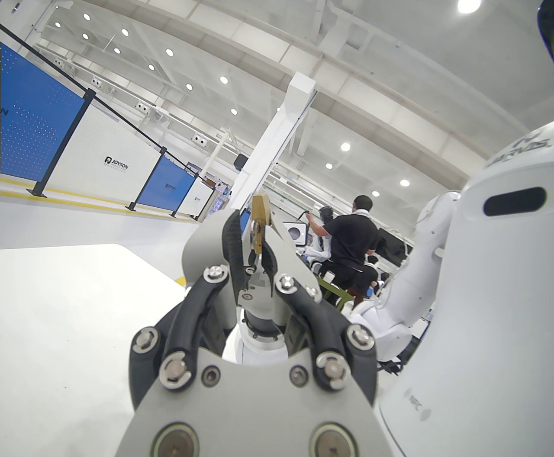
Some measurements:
point x=242, y=42 minus point x=43, y=128 depth	3.41m
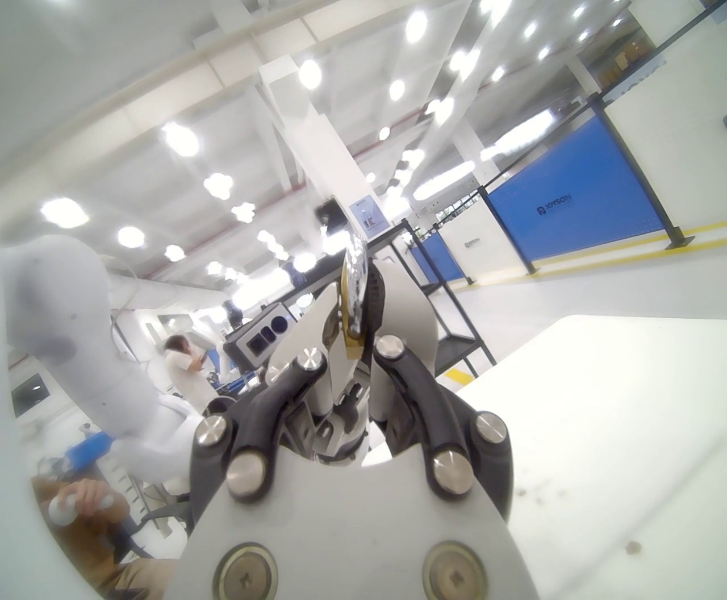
point x=297, y=118 minus point x=630, y=400 depth	3.97m
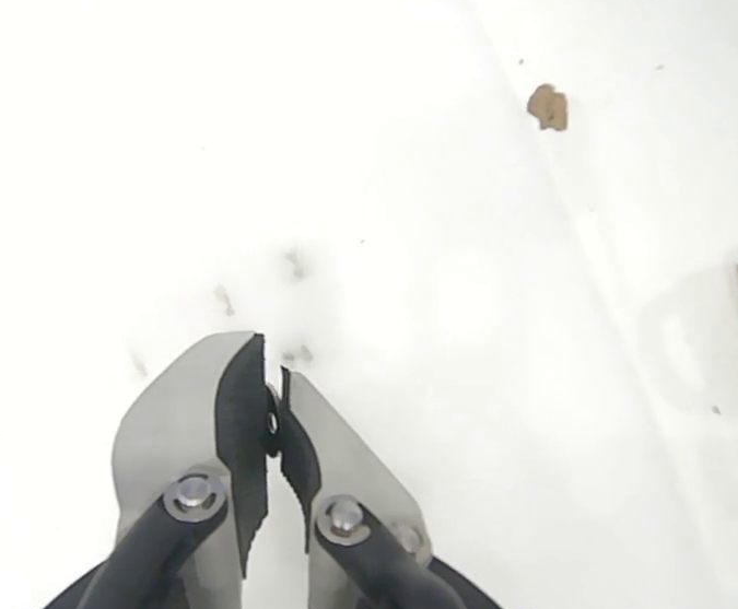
point x=39, y=589 minus point x=137, y=580 depth	0.08m
